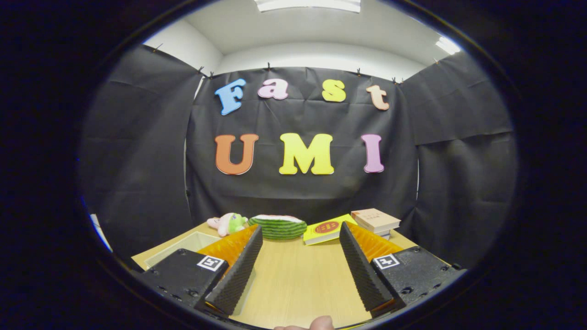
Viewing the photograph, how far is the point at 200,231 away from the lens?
57.4cm

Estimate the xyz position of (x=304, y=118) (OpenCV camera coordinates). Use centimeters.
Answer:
(4.2, -36.0, 91.6)

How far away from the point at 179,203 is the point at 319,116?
4.129 ft

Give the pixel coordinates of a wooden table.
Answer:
(293, 279)

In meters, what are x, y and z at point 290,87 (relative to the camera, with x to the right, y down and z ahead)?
(-0.056, -0.664, 0.931)

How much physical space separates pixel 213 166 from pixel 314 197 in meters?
0.730

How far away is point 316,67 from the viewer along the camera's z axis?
0.916m

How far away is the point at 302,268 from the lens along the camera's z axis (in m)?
0.384

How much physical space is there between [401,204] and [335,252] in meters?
0.659

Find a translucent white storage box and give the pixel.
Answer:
(183, 245)

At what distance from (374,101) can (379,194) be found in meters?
0.727

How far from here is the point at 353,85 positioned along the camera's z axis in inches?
34.66

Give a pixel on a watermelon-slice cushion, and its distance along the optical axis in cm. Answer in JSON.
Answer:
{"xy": [277, 226], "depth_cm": 62.6}

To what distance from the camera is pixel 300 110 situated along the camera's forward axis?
3.011 feet

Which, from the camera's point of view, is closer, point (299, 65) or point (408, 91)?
point (408, 91)

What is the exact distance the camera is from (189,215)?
2.884ft

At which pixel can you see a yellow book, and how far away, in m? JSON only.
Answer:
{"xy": [326, 228], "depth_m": 0.619}

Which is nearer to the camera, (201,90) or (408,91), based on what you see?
(408,91)

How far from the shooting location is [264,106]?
93.5 cm

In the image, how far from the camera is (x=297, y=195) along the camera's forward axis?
0.891m
